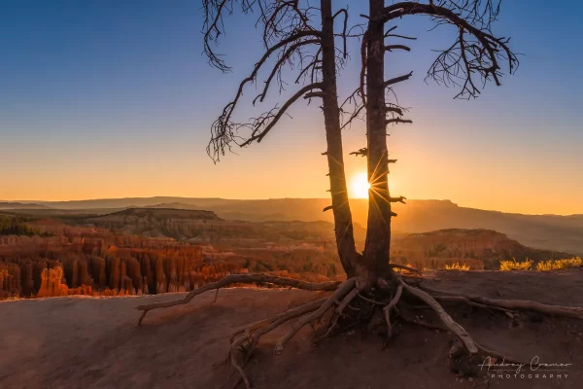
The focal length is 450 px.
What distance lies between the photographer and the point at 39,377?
5.42 meters

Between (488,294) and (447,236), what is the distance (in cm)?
3826

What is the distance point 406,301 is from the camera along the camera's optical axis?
5109 millimetres

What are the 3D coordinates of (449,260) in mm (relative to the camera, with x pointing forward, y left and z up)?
(30125, -10658, -4427)

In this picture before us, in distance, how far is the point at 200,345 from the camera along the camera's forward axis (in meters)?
5.31

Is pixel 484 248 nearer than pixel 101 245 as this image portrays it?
No

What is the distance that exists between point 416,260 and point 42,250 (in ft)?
74.4

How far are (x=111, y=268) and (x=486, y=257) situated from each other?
28.9 metres

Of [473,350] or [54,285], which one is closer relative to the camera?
[473,350]

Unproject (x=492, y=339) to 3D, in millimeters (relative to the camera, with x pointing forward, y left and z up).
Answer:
(4379, -1969, -1425)

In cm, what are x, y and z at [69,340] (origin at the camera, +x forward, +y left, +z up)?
(630, 313, -206)

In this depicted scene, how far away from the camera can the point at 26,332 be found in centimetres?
673

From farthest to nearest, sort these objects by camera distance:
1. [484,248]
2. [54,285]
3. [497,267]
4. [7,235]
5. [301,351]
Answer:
1. [484,248]
2. [497,267]
3. [7,235]
4. [54,285]
5. [301,351]

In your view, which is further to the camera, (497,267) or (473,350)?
(497,267)

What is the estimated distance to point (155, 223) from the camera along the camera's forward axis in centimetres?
5016

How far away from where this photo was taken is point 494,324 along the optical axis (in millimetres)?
4762

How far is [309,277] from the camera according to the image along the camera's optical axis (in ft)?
40.4

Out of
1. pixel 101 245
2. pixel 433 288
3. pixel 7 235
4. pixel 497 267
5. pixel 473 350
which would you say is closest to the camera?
pixel 473 350

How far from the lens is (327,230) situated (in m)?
62.5

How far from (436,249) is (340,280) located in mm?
34622

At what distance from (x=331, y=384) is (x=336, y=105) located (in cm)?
338

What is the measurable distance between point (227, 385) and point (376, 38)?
4.11 meters

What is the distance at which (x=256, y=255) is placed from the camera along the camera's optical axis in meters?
28.6
